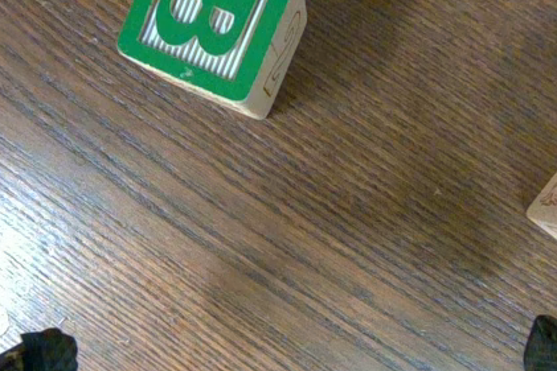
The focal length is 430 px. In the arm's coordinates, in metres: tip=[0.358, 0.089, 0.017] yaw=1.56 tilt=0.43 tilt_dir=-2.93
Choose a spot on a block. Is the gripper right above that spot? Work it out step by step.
Block: at (217, 15)
Where the gripper would land: (294, 316)
Gap right in the picture ≈ -0.014 m
Gap up in the picture ≈ 0.071 m
Picture right, in the arm's axes = (cos(yaw), sin(yaw)) = (cos(1.56), sin(1.56)) = (0.011, 1.000)
Picture up, in the arm's axes = (-sin(yaw), cos(yaw)) = (-1.000, 0.011)
Move = gap right × picture right + gap up × picture up = -0.014 × (0.011, 1.000) + 0.071 × (-1.000, 0.011) = (-0.071, -0.013) m
Target = tip + move = (0.358, 0.089) + (-0.071, -0.013) = (0.287, 0.076) m
Length of the move = √((-0.071)² + (-0.013)²) = 0.072 m
Lined up (within 0.02 m)? 0.072 ≥ 0.02, so no
